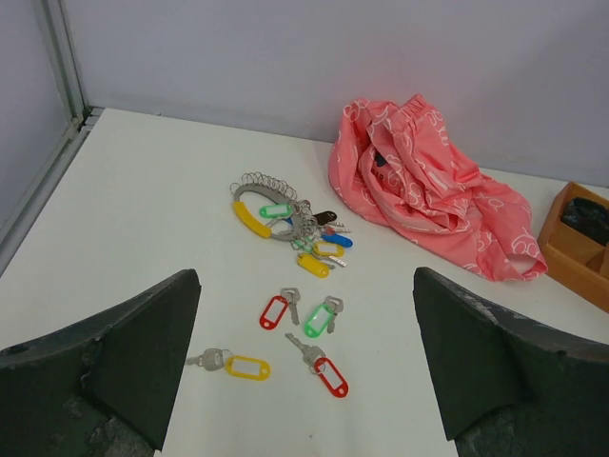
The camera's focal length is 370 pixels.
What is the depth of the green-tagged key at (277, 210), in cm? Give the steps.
Actual size ≈ 5.0 cm
Edge pixels: (259, 212), (291, 210)
Size in pixels = √((291 − 259)² + (212 − 210)²) = 32 px
Distance = focal length × actual size / size in pixels = 370 × 5.0 / 32 = 57.8 cm
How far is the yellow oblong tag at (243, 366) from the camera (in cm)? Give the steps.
Actual size ≈ 5.0 cm
Edge pixels: (224, 364), (270, 371)
Size in pixels = √((270 − 224)² + (371 − 364)²) = 47 px
Distance = focal length × actual size / size in pixels = 370 × 5.0 / 47 = 39.4 cm
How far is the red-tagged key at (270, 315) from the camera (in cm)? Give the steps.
Actual size ≈ 4.4 cm
Edge pixels: (264, 327), (282, 297)
Size in pixels = √((282 − 264)² + (327 − 297)²) = 35 px
Distance = focal length × actual size / size in pixels = 370 × 4.4 / 35 = 46.5 cm
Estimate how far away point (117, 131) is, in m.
0.612
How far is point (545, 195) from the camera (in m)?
0.778
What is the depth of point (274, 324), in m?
0.441
